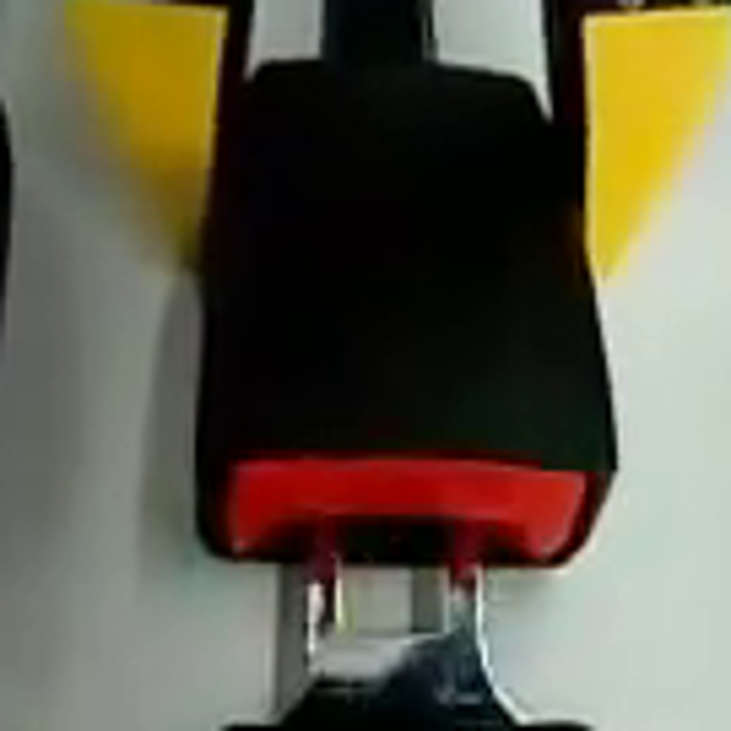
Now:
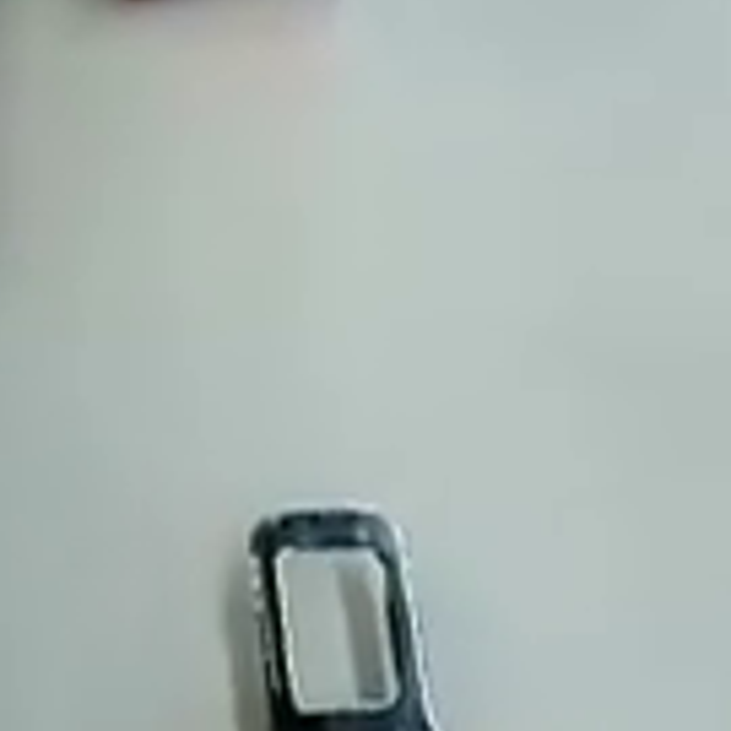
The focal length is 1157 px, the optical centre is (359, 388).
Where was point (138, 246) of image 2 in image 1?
out of view
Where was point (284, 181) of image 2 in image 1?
out of view
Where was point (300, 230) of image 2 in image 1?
out of view
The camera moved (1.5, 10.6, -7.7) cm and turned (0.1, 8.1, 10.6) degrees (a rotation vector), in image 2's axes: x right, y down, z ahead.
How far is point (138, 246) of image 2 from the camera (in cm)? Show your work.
Match in image 1: out of view, so can't triangulate
Depth by eye ~ 20.1 cm
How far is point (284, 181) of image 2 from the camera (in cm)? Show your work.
Match in image 1: out of view, so can't triangulate
Depth by eye ~ 21.2 cm
